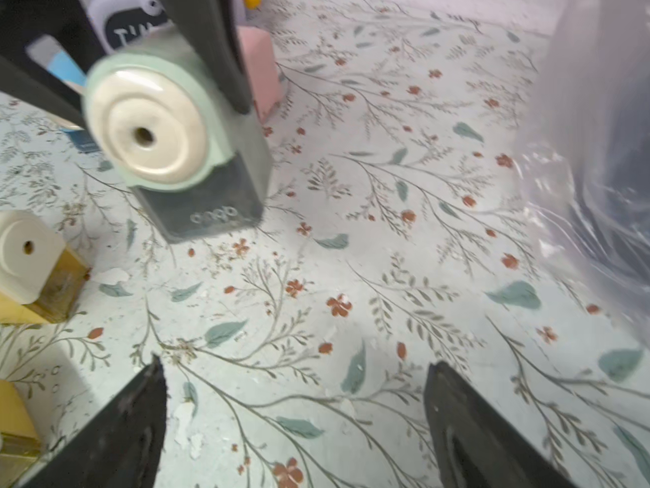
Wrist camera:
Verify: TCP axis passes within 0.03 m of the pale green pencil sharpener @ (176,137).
Nope.
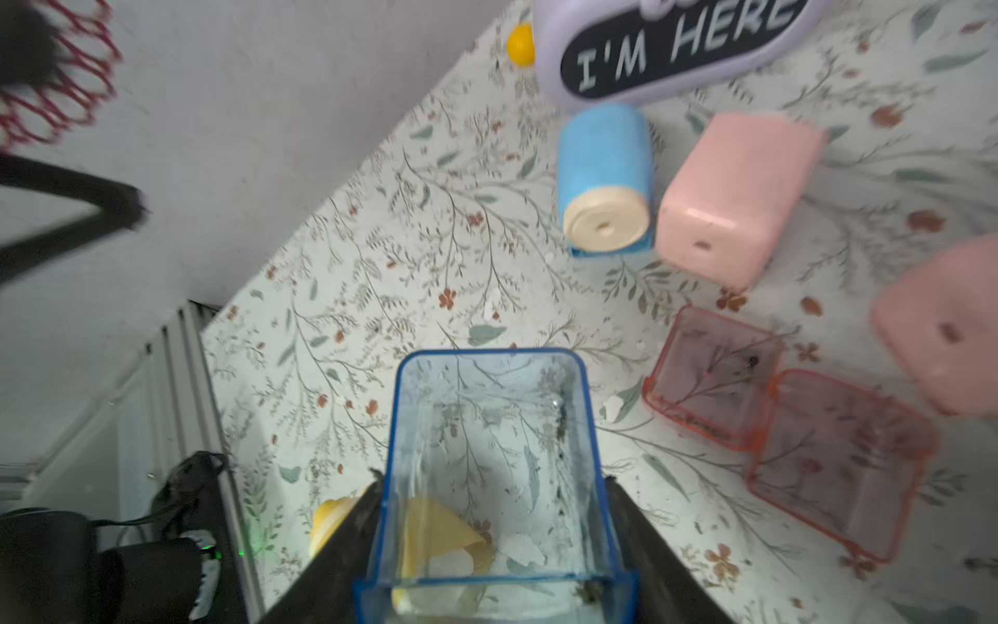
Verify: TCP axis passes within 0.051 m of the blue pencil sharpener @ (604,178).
Nope.
